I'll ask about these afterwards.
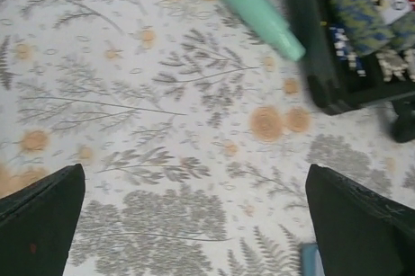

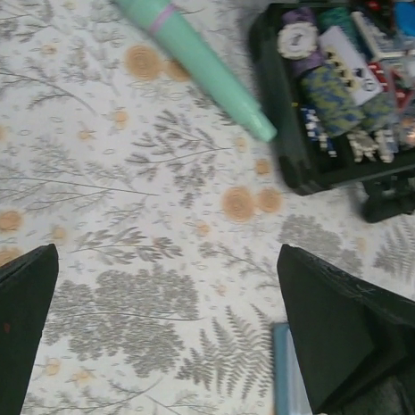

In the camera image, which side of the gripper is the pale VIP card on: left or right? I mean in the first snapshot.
right

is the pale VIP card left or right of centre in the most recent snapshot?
right

